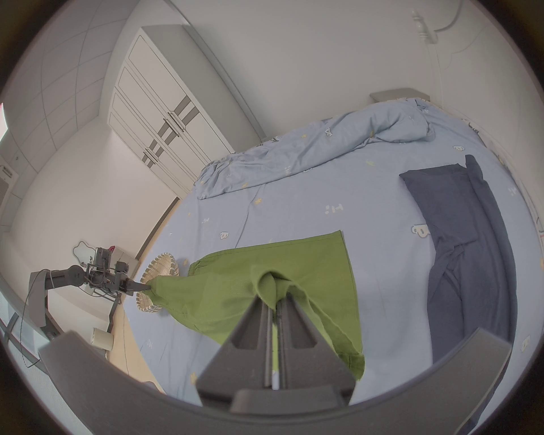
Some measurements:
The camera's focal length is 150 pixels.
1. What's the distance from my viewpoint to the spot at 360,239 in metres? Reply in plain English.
About 0.294 m from the camera.
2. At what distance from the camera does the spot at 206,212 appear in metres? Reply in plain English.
Estimated at 0.779 m.
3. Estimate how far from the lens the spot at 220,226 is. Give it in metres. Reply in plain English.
Looks like 0.607 m.
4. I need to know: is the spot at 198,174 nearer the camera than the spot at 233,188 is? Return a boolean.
false
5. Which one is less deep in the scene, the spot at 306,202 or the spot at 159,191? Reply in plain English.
The spot at 306,202, it seems.
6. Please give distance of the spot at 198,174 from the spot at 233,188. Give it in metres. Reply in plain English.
That's roughly 1.122 m.
